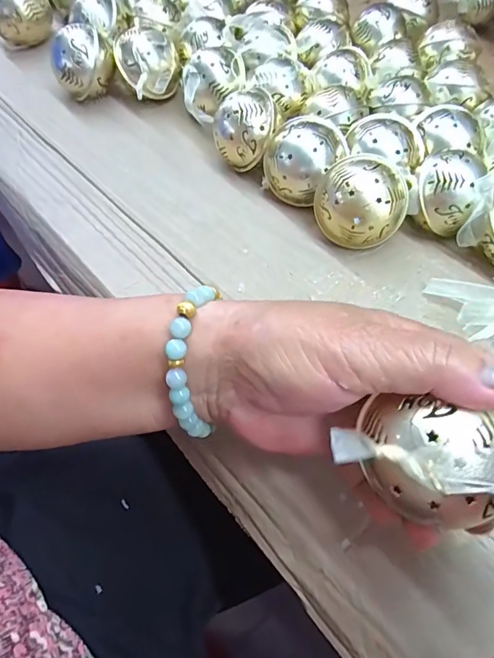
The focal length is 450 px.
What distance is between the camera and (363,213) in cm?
29.3

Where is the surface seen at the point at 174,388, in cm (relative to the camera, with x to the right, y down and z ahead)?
(-3.2, 2.6, 19.4)

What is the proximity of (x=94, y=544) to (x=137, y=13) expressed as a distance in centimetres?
46.1

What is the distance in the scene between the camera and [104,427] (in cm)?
22.8

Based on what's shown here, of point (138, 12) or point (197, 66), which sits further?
point (138, 12)

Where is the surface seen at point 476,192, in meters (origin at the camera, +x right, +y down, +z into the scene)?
(0.152, -0.090, 0.296)

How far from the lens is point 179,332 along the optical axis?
0.619 feet

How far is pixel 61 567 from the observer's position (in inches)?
12.26

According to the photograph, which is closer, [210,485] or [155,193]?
[210,485]

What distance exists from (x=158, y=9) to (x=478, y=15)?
0.355 metres

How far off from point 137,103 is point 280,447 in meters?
0.368

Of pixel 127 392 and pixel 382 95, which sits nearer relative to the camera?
pixel 127 392

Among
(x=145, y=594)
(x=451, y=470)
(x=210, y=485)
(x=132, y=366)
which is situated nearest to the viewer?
(x=451, y=470)

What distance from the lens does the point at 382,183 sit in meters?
0.287

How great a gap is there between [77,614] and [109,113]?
41.5cm

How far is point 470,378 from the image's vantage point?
0.149 metres

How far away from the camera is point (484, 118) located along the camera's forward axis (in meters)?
0.353

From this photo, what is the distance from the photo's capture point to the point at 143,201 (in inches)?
13.55

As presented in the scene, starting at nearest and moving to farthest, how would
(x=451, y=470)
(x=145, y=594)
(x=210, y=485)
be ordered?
(x=451, y=470) < (x=210, y=485) < (x=145, y=594)

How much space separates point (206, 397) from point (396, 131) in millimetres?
241

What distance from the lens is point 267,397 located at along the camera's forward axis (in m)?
0.179

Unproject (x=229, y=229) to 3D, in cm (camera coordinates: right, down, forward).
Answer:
(-1.3, -7.6, 33.9)

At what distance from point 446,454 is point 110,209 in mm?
280
